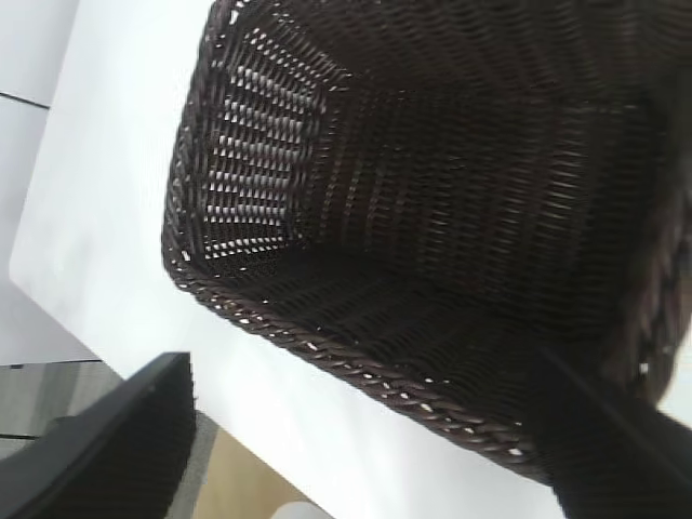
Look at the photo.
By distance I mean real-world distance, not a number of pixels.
Prompt: Quick check: how far is the spot at pixel (242,237) from the spot at pixel (514,313)?
Response: 19 centimetres

Prompt: I want to know how far the spot at pixel (545,440) is from the camera.
Response: 11 centimetres

Prompt: Under 39 centimetres from the camera, the spot at pixel (514,313)? True or false?
Response: true

Prompt: Give me the range from the camera to the spot at pixel (436,300).
Response: 33 centimetres

Prompt: How much farther from the viewer is the spot at pixel (16,306) than the spot at pixel (260,53)?
Response: 40 centimetres

Prompt: what depth is the spot at pixel (242,237) at
Response: 38 centimetres

